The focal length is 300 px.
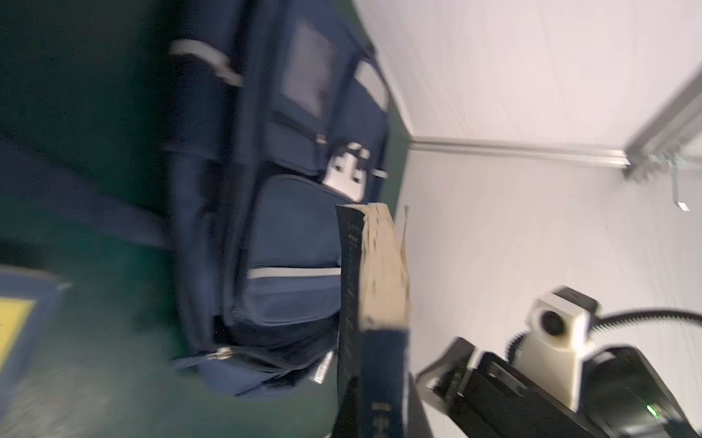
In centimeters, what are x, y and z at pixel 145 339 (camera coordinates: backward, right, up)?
(-27.3, -17.5, -9.7)

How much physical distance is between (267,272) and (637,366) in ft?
1.07

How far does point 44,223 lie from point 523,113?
0.76 metres

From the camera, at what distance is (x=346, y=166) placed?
425 mm

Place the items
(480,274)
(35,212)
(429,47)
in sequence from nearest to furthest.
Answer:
(35,212)
(429,47)
(480,274)

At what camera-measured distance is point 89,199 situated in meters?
0.23

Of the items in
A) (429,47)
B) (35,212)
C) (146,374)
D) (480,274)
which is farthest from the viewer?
(480,274)

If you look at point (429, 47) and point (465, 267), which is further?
point (465, 267)

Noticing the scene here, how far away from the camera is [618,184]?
68.1 cm

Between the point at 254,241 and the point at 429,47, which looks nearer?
the point at 254,241

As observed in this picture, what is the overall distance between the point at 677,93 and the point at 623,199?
267 millimetres

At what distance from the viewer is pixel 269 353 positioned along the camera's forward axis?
31.8 cm

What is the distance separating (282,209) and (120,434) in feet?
0.73

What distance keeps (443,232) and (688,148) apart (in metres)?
0.51

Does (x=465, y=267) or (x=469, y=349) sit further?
(x=465, y=267)

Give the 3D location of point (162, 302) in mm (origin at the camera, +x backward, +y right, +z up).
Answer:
(-281, -165, -70)

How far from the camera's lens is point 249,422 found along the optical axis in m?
0.41

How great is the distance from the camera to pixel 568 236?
27.51 inches

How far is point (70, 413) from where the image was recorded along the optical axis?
0.23 metres

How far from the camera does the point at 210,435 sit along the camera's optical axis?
354mm

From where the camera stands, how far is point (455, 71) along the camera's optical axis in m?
0.59

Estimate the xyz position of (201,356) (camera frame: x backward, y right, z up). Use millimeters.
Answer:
(-267, -126, -110)

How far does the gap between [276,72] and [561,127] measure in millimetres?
668
